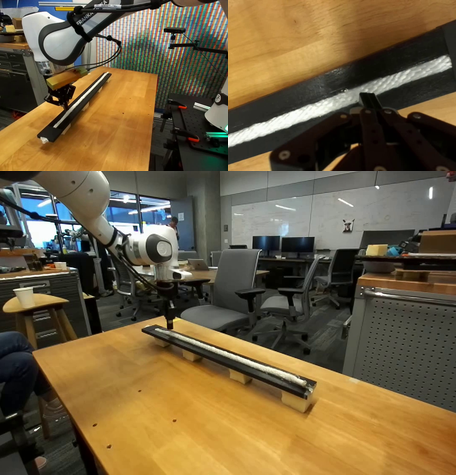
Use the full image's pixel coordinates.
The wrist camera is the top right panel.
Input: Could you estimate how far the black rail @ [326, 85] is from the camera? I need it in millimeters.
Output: 191 mm
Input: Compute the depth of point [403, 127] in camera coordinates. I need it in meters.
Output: 0.102 m
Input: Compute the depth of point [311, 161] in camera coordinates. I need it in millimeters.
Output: 85 mm
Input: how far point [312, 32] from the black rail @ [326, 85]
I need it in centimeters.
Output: 8.2 cm
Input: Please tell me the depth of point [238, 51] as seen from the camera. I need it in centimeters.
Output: 24.2 cm
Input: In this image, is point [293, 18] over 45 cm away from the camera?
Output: no
